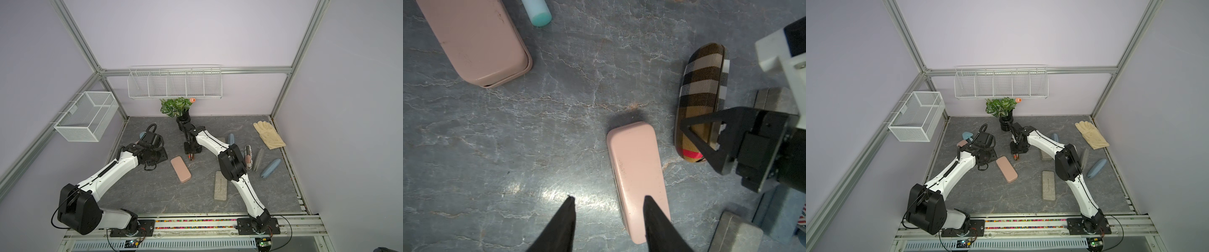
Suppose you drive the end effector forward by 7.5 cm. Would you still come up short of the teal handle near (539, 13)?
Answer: Yes
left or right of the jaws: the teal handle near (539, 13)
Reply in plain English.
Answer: Left, I think.
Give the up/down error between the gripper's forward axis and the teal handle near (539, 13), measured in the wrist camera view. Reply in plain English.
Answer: That's 12.1 cm up, gripper frame.
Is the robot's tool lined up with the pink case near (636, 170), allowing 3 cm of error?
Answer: No
